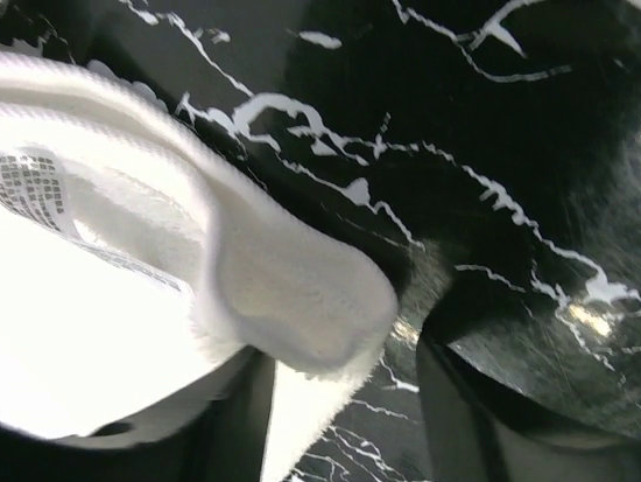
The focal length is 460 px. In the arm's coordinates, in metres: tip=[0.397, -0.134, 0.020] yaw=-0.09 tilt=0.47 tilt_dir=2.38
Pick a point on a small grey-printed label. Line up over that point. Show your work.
Small grey-printed label: pixel (29, 187)
Spot straight below the gripper: (345, 344)
Offset right in the image ≈ -0.099 m
Offset up in the image ≈ 0.047 m
Image right, in the arm's axes = (cos(yaw), sin(yaw)) = (cos(-0.09), sin(-0.09)) = (0.996, -0.090)
Image up, in the arm's axes = (-sin(yaw), cos(yaw)) = (0.090, 0.996)
Move = offset right × image right + offset up × image up = -0.099 × (0.996, -0.090) + 0.047 × (0.090, 0.996) = (-0.094, 0.056) m
Target = tip + move = (0.397, -0.134) + (-0.094, 0.056) = (0.303, -0.078) m
Distance to move = √((-0.094)² + 0.056²) = 0.109 m
Lined up before the move (within 0.02 m)? 0.109 ≥ 0.02, so no
